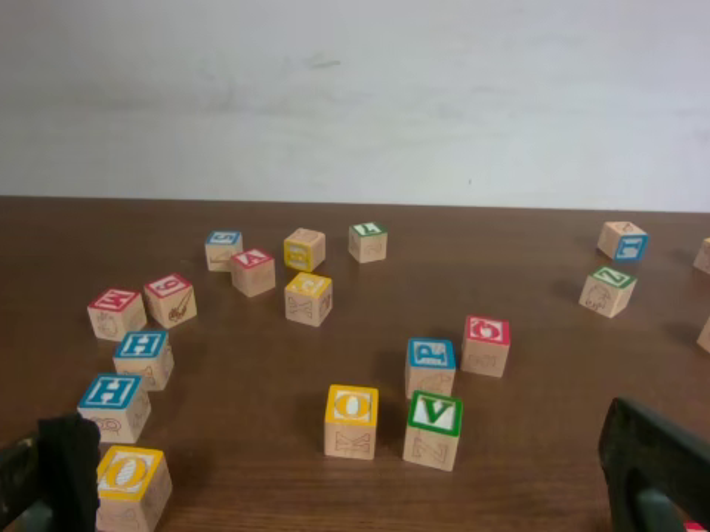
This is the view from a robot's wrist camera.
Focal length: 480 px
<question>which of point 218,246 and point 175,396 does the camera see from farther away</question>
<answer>point 218,246</answer>
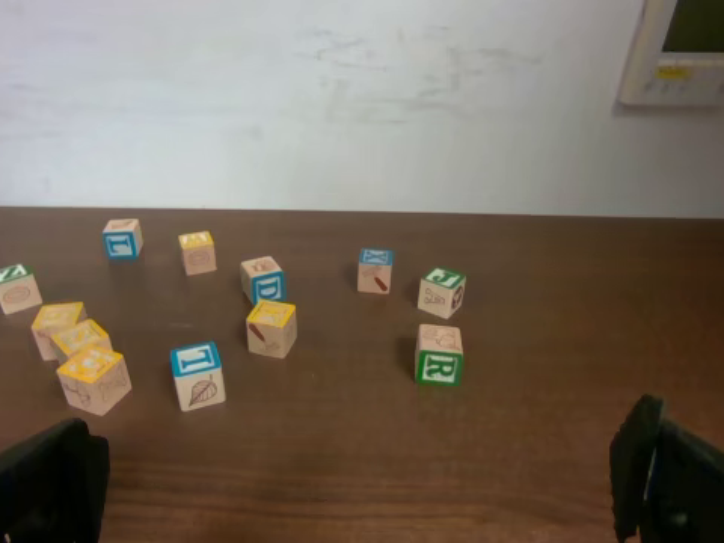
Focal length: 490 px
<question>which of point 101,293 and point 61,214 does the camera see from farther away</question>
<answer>point 61,214</answer>
